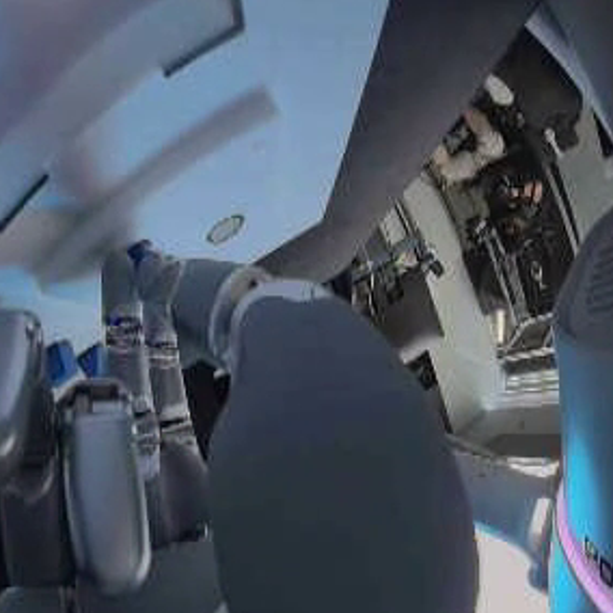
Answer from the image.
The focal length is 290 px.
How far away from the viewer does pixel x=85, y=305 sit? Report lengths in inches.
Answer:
Approximately 4.9 in
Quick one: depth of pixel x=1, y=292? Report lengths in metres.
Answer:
Approximately 0.071 m
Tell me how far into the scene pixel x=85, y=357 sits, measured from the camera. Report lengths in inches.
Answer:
Approximately 6.3 in
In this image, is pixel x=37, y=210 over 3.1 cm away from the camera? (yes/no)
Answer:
Yes
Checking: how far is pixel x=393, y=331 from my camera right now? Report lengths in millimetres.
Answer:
Approximately 1571 mm
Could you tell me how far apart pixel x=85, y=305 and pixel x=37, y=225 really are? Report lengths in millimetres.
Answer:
Approximately 68 mm
